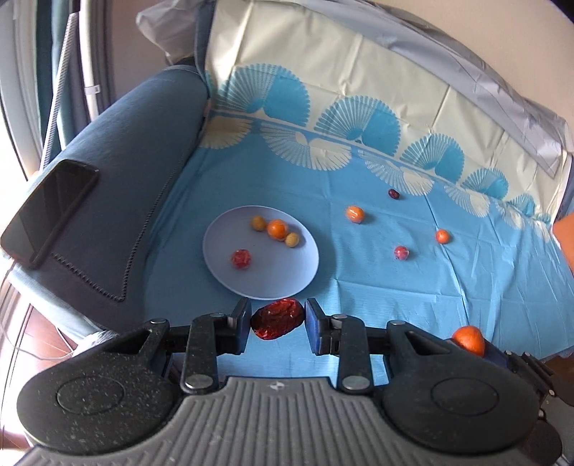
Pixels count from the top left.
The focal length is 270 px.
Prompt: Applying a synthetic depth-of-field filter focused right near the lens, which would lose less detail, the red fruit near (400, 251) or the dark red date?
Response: The dark red date.

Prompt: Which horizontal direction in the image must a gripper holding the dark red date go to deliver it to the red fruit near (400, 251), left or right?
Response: Right.

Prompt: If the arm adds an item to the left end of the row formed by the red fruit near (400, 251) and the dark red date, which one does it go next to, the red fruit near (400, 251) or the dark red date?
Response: The dark red date.

